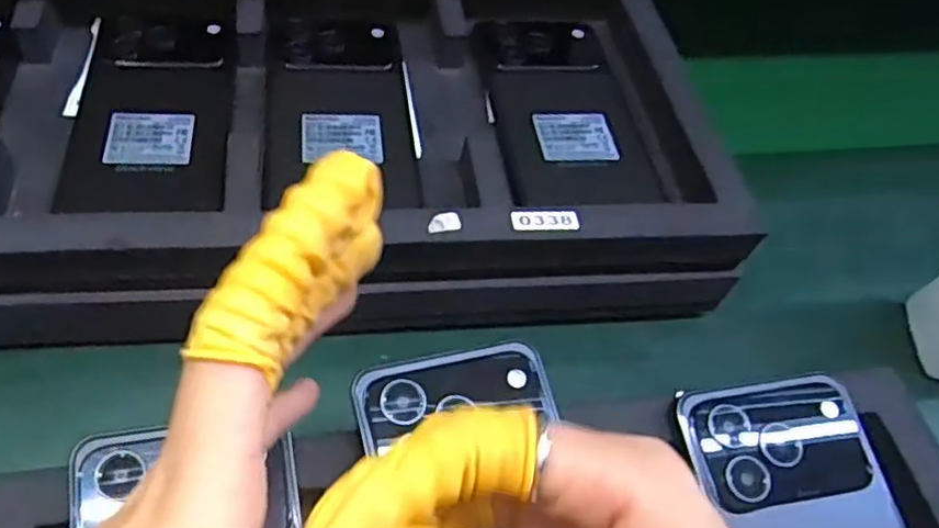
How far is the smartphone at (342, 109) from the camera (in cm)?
37.9
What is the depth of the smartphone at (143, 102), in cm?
36.3
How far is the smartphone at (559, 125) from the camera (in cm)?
38.9
